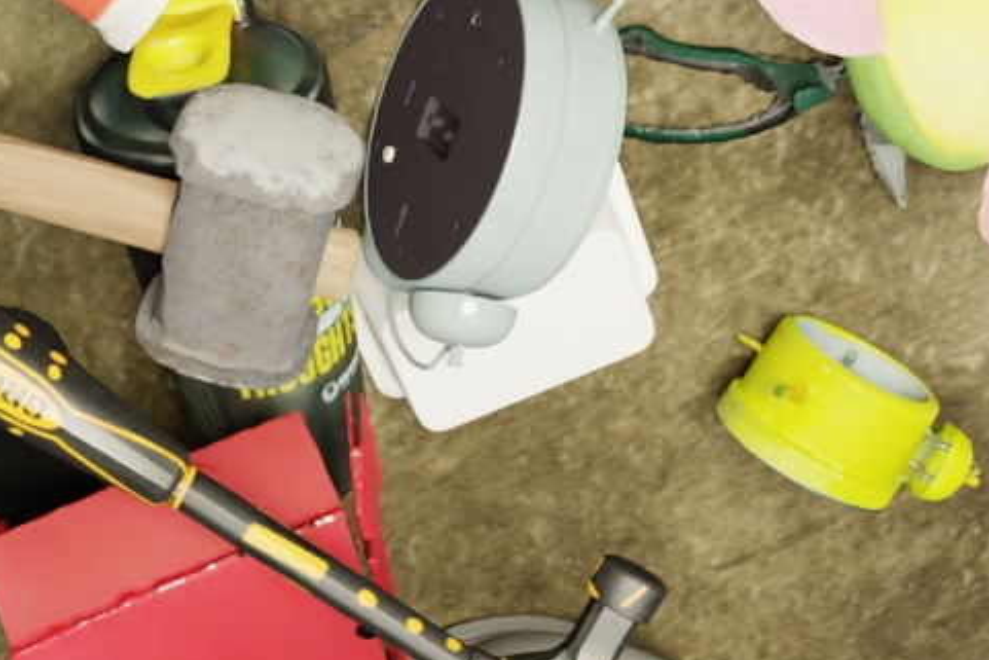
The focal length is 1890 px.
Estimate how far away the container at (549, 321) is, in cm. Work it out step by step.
Edge pixels: (366, 364), (651, 252)
Actual span ≈ 12.7 cm
Apparent span = √((651 - 366)² + (364 - 252)²) = 306 px
Depth = focal length × actual span / apparent span = 1890 × 12.7 / 306 = 78.4 cm
